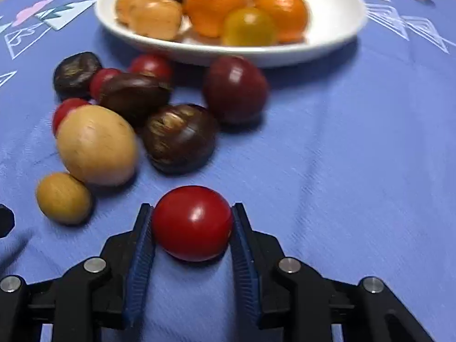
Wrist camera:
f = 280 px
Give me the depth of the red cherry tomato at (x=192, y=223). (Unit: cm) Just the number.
10.3
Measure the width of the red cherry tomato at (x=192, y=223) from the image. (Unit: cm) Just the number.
3.2
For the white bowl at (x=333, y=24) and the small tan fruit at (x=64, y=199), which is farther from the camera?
white bowl
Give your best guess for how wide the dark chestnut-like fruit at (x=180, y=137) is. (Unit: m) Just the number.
0.039
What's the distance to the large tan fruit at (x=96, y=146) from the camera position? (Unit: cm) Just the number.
11.8
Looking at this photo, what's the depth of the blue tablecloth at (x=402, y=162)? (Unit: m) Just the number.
0.137
